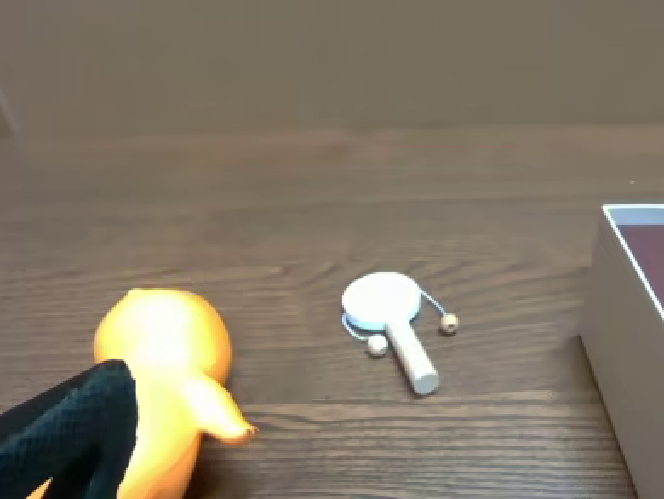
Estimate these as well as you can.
Distance from the claw tips to the wooden handle is estimated at 8 inches.
With the gripper as reference, the orange toy sits to the left.
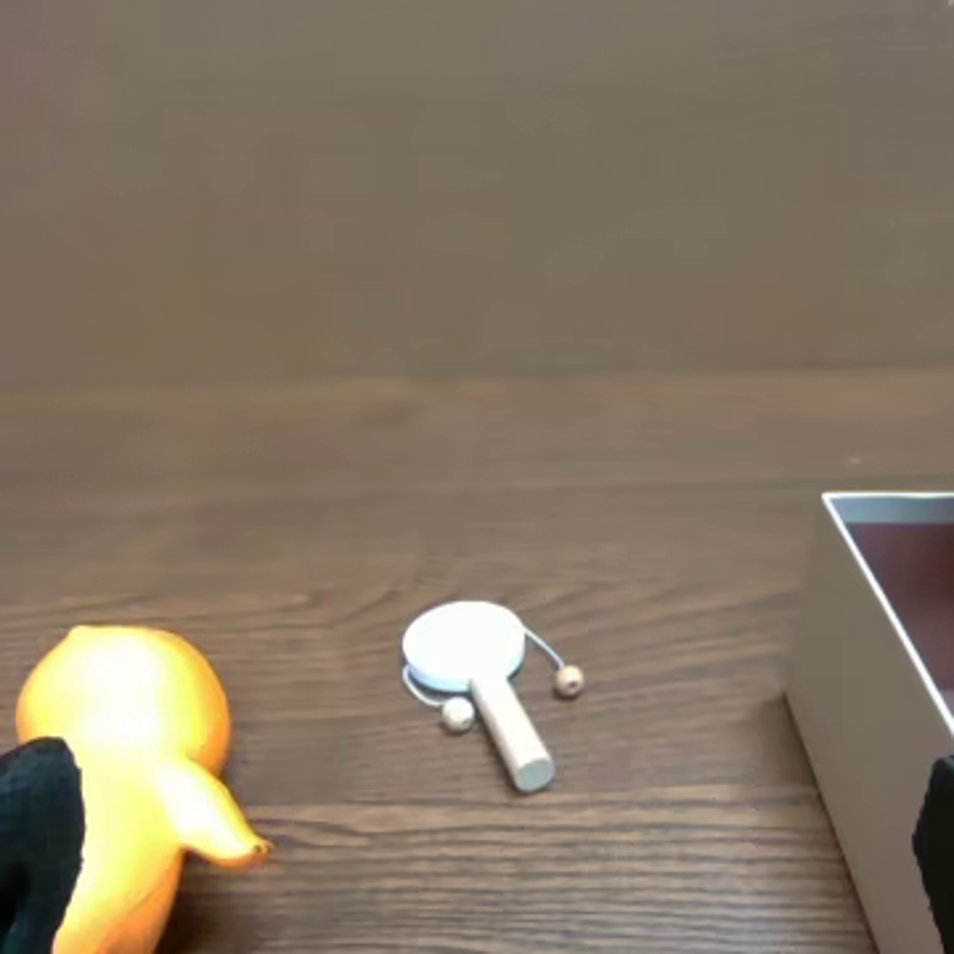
Distance from the claw tips to the wooden handle is estimated at 8 inches.
With the gripper as reference, the orange toy at (123,692) sits to the left.
